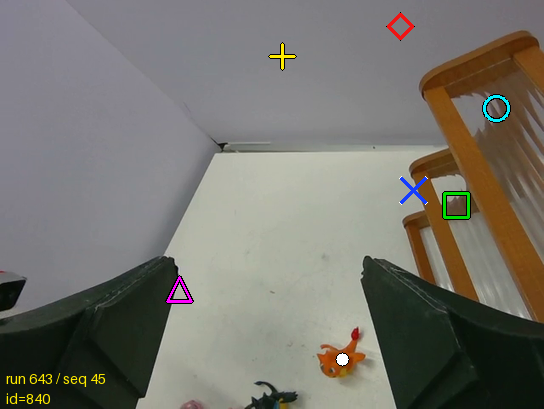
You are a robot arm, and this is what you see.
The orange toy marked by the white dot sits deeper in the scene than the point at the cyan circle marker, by 16.0 cm.
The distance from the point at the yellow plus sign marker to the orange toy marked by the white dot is 53.5 cm.
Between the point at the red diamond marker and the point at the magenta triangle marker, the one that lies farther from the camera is the point at the magenta triangle marker.
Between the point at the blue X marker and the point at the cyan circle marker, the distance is 30.3 cm.
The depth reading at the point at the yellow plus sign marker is 62.9 cm.
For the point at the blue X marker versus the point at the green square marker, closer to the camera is the point at the green square marker.
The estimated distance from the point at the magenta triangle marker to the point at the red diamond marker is 72.0 cm.
